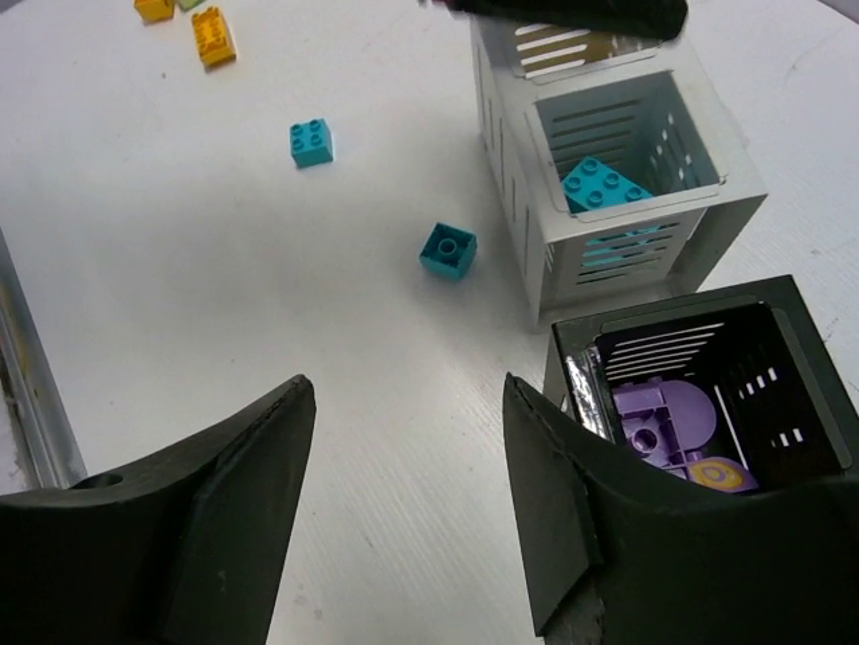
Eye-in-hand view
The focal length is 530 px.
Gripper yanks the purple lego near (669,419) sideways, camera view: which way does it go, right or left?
left
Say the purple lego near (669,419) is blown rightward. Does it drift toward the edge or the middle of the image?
the edge
